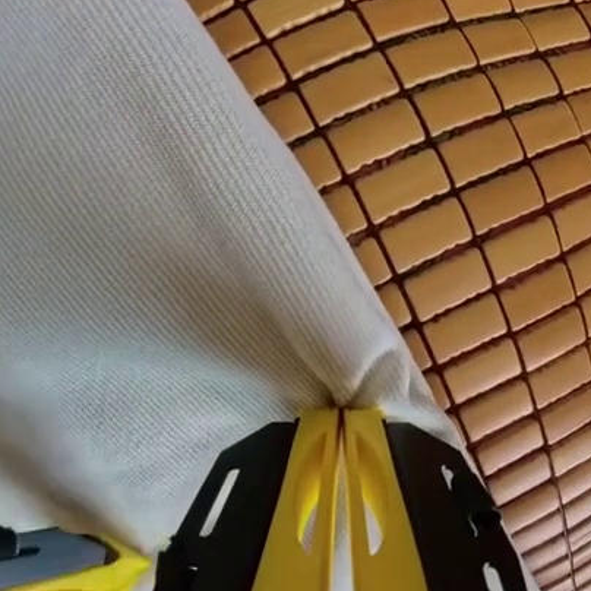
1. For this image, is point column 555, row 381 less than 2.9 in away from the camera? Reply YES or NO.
NO.
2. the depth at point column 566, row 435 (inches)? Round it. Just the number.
7
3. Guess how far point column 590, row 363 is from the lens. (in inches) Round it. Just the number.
7
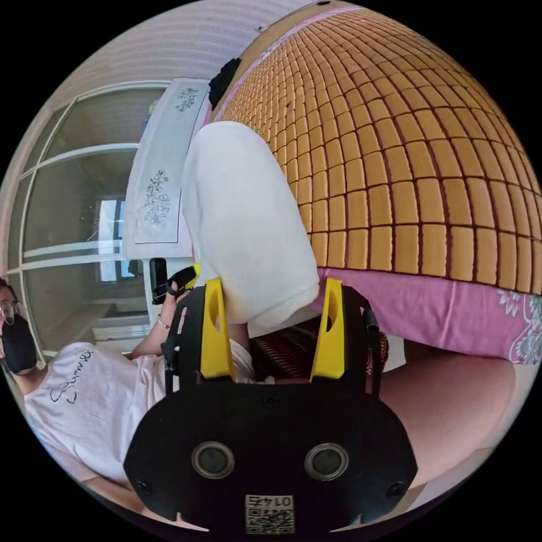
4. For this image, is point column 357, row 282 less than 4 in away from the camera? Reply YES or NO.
NO.
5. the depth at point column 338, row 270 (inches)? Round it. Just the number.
6
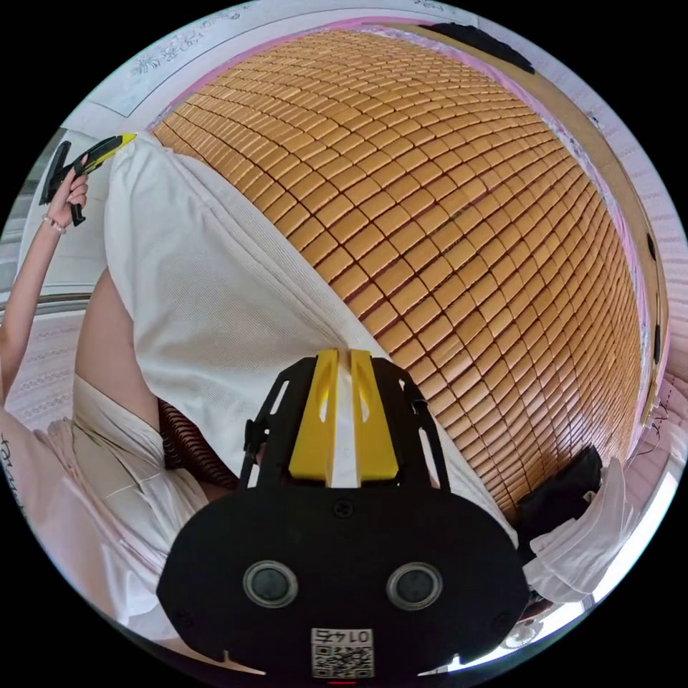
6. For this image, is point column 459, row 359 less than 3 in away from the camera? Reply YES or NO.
NO.
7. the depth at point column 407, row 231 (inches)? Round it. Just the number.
7
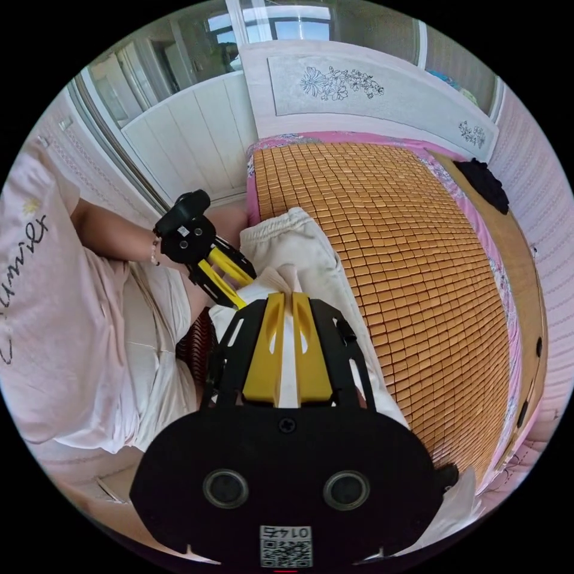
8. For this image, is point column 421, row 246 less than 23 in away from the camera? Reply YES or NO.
YES.
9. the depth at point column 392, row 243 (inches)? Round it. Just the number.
15
